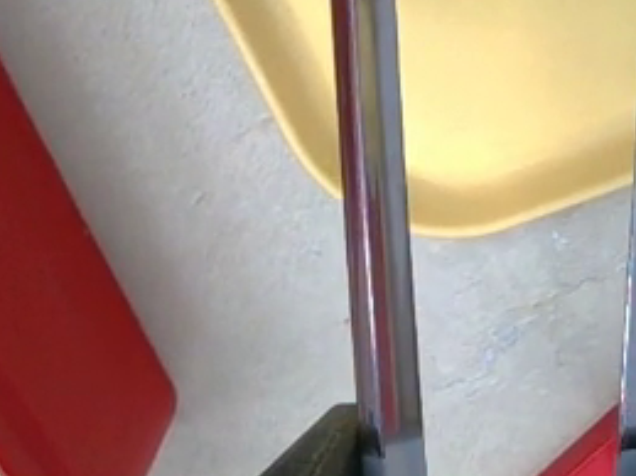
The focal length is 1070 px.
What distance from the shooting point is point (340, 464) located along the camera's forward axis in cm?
11.8

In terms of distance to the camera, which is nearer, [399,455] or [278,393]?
[399,455]

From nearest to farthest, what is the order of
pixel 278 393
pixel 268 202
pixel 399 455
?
pixel 399 455, pixel 268 202, pixel 278 393

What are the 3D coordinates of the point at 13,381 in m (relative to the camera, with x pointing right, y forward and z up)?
(-0.054, 0.207, -0.027)

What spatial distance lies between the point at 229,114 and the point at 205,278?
0.040m

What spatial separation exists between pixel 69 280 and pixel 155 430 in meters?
0.040

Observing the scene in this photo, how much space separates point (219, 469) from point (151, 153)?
0.279 feet

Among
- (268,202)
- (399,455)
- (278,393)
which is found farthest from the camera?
(278,393)

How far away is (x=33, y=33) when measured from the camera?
231 mm

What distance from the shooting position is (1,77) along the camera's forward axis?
23.3 centimetres

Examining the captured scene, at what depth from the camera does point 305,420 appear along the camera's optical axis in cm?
26.5

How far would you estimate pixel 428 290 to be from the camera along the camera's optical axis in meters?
0.244

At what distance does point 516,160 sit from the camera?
0.224m

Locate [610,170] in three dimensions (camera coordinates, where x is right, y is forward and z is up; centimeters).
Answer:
(6.0, 21.6, 1.4)

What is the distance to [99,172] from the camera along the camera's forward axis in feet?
0.798

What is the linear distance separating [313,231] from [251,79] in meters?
0.036

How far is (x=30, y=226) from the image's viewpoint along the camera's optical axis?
8.95 inches

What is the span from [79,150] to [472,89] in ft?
0.279

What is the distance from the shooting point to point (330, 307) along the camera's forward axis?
25.0cm

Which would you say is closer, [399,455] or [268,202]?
[399,455]

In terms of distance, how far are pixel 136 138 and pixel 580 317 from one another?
0.345 ft

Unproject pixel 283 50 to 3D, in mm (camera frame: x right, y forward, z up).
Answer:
(-6, 219, 37)
